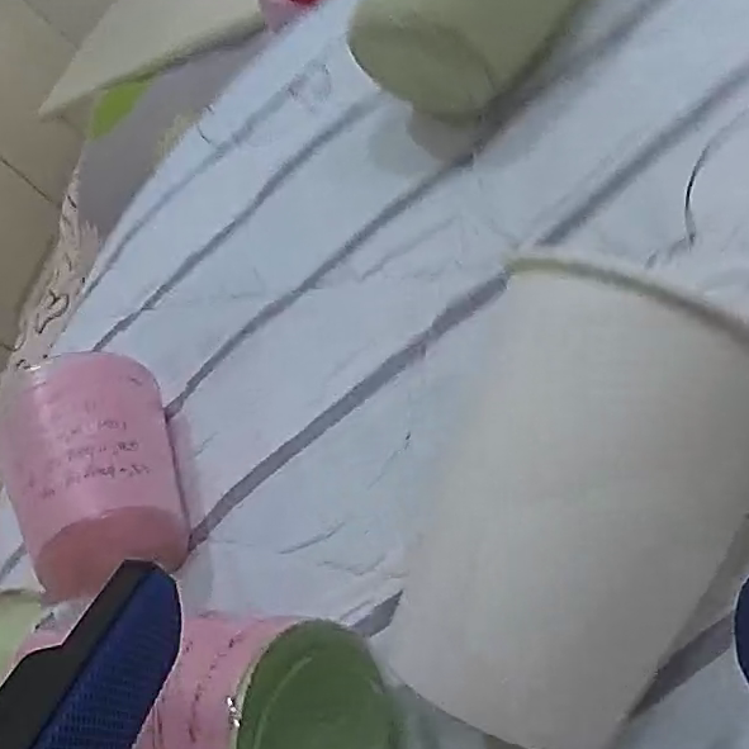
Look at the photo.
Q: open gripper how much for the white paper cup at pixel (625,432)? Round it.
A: I'd estimate 6 cm.
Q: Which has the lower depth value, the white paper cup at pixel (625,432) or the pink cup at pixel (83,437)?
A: The white paper cup, by the look of it.
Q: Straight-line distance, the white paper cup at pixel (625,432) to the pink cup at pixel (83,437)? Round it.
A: That's roughly 18 cm.
